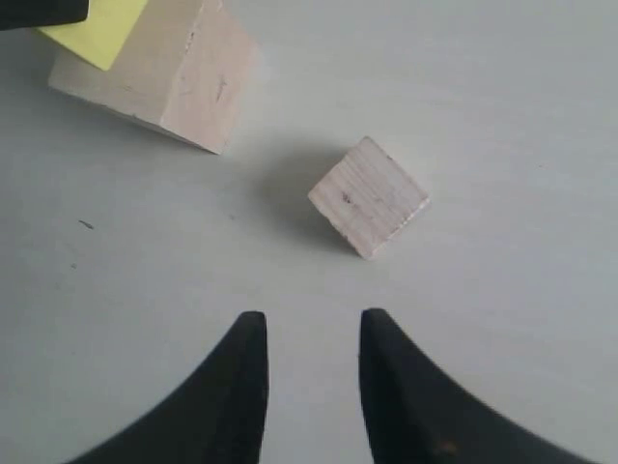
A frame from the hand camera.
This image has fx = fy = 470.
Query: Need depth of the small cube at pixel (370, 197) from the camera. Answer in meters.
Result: 0.262 meters
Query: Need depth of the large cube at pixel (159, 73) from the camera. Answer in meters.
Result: 0.262 meters
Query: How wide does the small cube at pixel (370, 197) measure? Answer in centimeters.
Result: 5.1 centimeters
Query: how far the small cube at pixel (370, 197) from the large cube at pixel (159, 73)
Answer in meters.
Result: 0.134 meters
